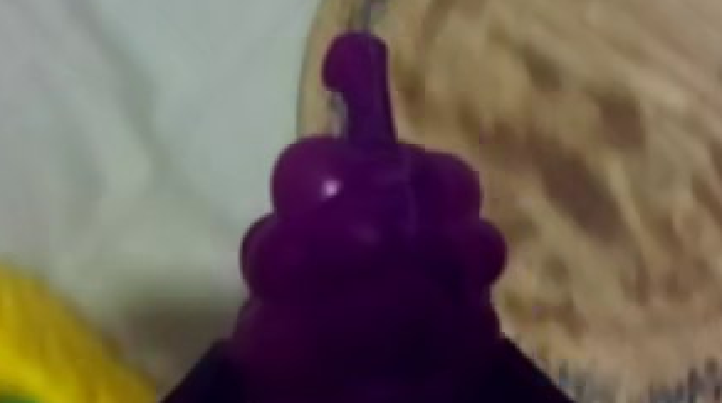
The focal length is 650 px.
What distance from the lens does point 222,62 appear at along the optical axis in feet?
1.098

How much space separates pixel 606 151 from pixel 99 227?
269 millimetres

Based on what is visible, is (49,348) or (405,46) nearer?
(49,348)

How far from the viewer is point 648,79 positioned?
0.953 feet

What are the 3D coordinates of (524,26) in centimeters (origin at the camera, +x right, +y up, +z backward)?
(8.1, 8.6, -30.5)

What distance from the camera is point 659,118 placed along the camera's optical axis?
290 millimetres

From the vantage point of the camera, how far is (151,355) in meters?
0.331

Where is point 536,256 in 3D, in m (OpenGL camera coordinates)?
(0.085, -0.026, -0.305)

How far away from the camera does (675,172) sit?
0.956ft

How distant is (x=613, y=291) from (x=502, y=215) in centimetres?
6.8

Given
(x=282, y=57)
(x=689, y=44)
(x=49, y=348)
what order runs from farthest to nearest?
(x=282, y=57), (x=689, y=44), (x=49, y=348)

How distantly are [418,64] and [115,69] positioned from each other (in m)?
0.172

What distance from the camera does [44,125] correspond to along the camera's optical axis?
35.0 centimetres

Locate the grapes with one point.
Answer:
[368, 279]

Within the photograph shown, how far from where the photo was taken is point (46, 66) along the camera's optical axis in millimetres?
352

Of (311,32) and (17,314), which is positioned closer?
(17,314)

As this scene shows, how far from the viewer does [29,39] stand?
1.169 ft

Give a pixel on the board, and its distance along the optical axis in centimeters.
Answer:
[652,128], 29.2 centimeters

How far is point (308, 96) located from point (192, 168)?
0.243 feet
